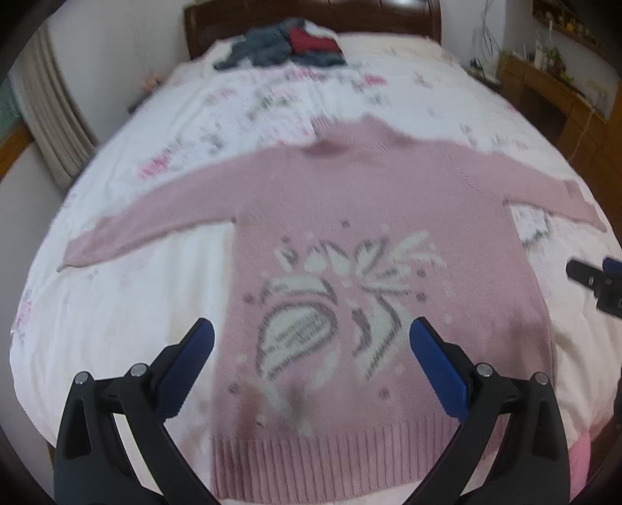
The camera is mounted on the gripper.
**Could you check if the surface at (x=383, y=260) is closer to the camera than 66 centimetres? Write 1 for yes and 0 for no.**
1

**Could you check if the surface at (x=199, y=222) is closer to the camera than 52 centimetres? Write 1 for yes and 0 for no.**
1

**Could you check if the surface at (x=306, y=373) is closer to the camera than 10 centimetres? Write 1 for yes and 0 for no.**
0

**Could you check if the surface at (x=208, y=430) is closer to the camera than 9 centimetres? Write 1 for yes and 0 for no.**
0

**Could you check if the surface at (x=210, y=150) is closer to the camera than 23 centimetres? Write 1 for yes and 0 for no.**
0

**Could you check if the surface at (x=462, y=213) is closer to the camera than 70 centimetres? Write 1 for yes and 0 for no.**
1

